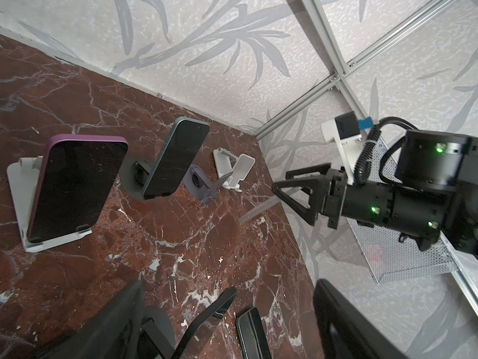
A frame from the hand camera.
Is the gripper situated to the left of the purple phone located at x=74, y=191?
no
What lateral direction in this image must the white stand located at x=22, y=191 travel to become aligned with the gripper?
right
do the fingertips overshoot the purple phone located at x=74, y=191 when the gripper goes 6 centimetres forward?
no
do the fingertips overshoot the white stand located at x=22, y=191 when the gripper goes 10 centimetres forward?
no
